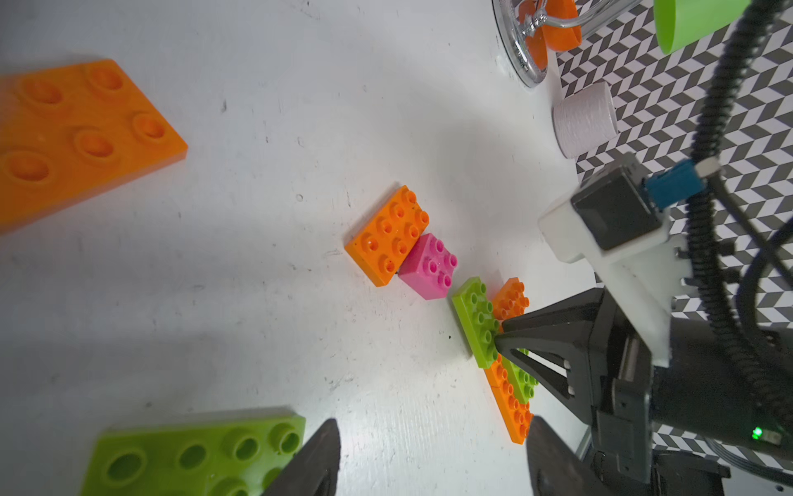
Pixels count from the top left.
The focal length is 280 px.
> Please estimate the fingertips' distance from the lime green brick @ (185, 455).
About 8.2 centimeters.
> Please estimate the fingertips' distance from the pink brick @ (429, 265).
About 10.1 centimeters.
